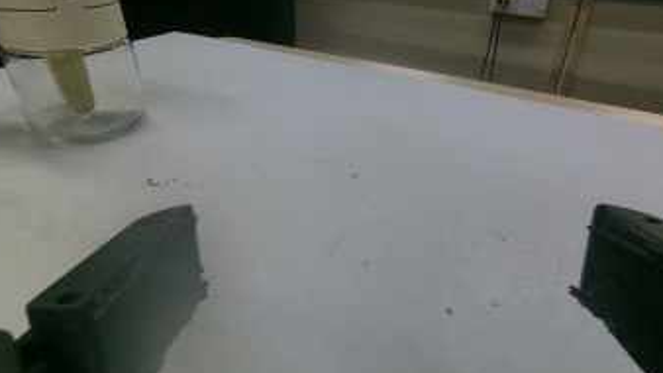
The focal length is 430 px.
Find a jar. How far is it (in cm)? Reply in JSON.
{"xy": [67, 57], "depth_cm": 28.3}
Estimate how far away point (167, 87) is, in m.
0.43
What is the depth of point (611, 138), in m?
0.35
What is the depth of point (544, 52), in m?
1.38
